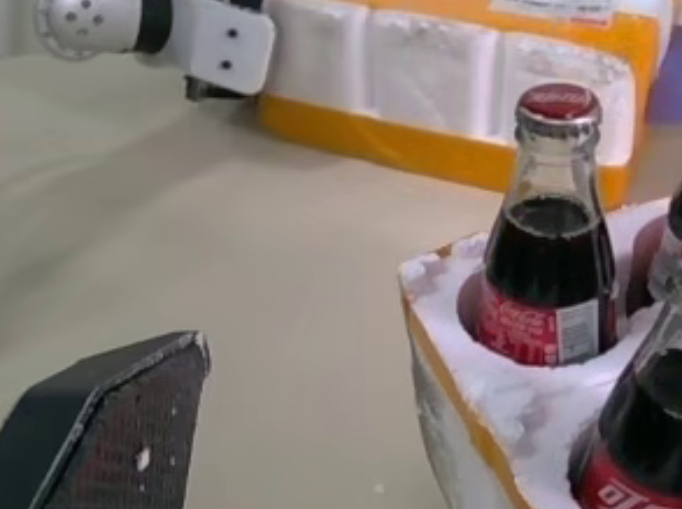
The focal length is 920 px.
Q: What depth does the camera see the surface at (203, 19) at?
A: I'd say 55.4 centimeters.
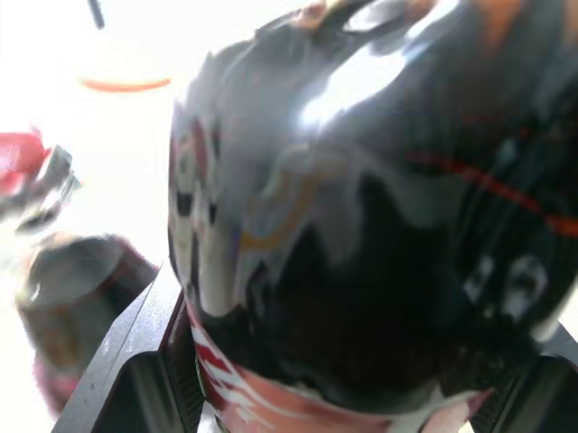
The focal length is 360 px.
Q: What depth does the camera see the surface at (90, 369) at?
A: I'd say 6.1 centimeters.
